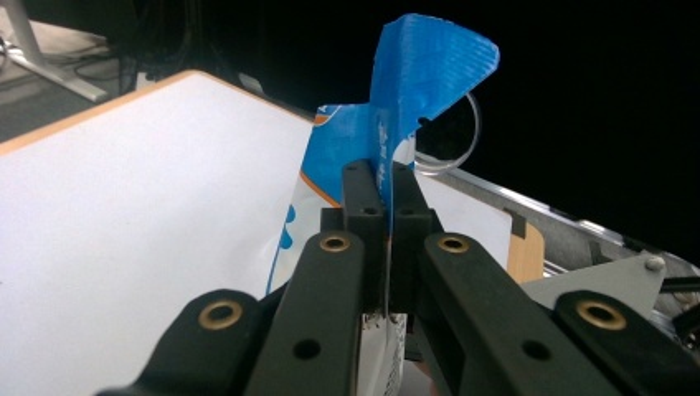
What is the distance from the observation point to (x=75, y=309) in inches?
10.43

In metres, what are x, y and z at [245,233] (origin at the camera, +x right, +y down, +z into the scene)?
(-0.102, 0.035, 0.351)

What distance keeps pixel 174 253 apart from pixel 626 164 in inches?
53.30

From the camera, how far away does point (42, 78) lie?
1.542 metres

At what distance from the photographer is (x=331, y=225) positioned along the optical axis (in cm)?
9.5

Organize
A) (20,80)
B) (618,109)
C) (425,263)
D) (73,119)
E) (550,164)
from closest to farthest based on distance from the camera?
(425,263) → (73,119) → (618,109) → (550,164) → (20,80)

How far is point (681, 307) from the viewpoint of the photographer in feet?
4.369

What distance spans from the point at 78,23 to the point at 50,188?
1.781 meters

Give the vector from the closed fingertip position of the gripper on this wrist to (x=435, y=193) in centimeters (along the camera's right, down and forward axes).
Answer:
(10.1, -0.8, 35.6)

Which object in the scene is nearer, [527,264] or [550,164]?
[527,264]

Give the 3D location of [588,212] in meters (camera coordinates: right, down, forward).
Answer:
(0.907, 0.052, 1.351)

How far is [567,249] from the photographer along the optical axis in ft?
4.710

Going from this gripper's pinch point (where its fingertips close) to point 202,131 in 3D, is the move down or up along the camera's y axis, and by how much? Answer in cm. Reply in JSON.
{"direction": "up", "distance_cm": 8.6}

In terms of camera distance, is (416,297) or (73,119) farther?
(73,119)

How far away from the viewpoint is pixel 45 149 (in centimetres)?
36.9

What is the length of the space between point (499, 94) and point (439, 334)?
4.061ft

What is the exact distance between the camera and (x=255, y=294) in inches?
12.06

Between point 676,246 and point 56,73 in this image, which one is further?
point 56,73

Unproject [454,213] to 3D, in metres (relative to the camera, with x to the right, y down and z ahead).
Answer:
(0.131, 0.019, 0.449)

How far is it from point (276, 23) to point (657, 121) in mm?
1296

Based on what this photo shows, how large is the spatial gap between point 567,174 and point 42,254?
55.58 inches

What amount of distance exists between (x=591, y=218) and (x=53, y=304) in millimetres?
1594

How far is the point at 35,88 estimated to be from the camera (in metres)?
1.486

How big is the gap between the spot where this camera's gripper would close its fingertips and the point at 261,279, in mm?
236

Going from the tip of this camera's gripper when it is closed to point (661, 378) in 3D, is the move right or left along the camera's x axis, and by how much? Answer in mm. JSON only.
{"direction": "right", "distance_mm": 32}

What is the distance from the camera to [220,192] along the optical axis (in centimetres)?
38.2

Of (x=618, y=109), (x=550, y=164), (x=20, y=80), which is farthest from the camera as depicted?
(x=20, y=80)
